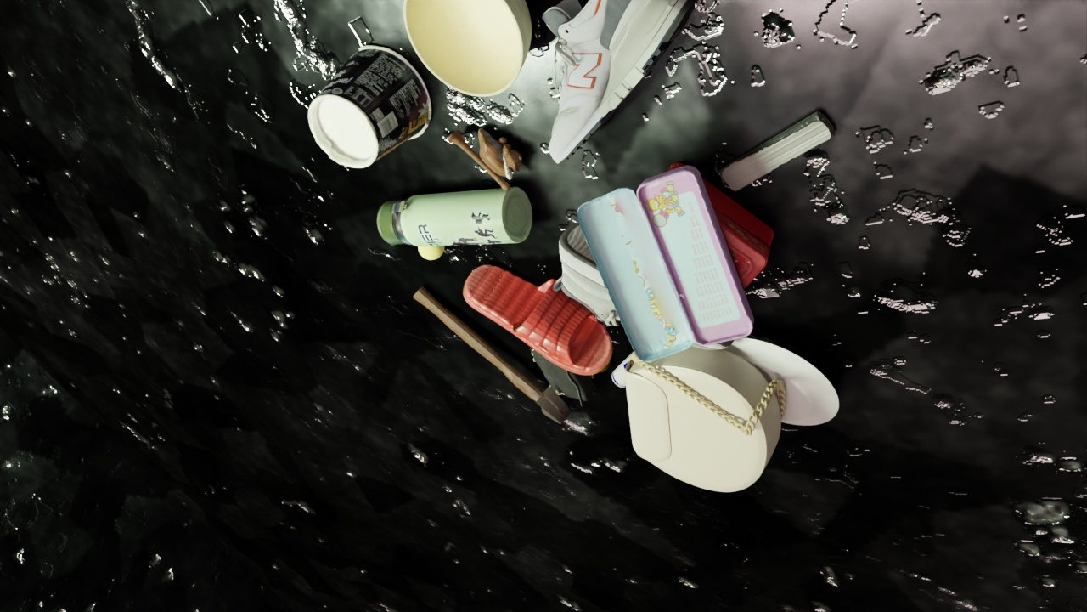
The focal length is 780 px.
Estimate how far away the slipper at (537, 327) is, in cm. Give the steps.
Opposite edges: (474, 269), (610, 362)
Physical size parallel to the image plane ≈ 23.9 cm
Size in the image = √((610 - 474)² + (362 - 269)²) = 165 px
Distance = focal length · physical size / size in the image = 780 · 23.9 / 165 = 113.0 cm
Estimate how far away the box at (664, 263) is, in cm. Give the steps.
Opposite edges: (655, 175), (718, 344)
Physical size parallel to the image plane ≈ 20.8 cm
Size in the image = √((718 - 655)² + (344 - 175)²) = 180 px
Distance = focal length · physical size / size in the image = 780 · 20.8 / 180 = 90.1 cm
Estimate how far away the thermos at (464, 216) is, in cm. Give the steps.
Opposite edges: (376, 221), (532, 214)
Physical size parallel to the image plane ≈ 22.0 cm
Size in the image = √((532 - 376)² + (221 - 214)²) = 156 px
Distance = focal length · physical size / size in the image = 780 · 22.0 / 156 = 110.0 cm
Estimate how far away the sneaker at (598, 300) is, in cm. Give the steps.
Opposite edges: (564, 229), (719, 349)
Physical size parallel to the image plane ≈ 26.5 cm
Size in the image = √((719 - 564)² + (349 - 229)²) = 196 px
Distance = focal length · physical size / size in the image = 780 · 26.5 / 196 = 105.5 cm
